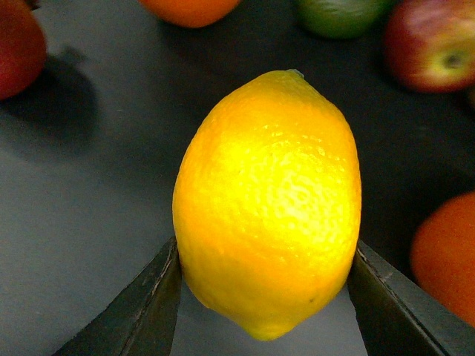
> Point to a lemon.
268,193
